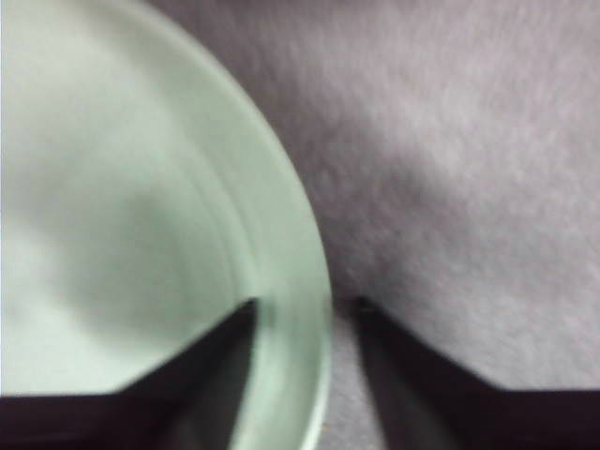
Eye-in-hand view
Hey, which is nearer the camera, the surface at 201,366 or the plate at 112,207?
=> surface at 201,366
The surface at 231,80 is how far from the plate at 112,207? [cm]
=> 6
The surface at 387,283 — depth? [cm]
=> 15
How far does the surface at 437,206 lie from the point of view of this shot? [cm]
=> 14
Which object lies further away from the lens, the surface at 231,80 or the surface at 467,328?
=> surface at 467,328
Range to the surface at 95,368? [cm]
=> 15
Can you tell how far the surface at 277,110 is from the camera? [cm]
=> 14
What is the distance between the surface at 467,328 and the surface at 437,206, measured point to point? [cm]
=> 4
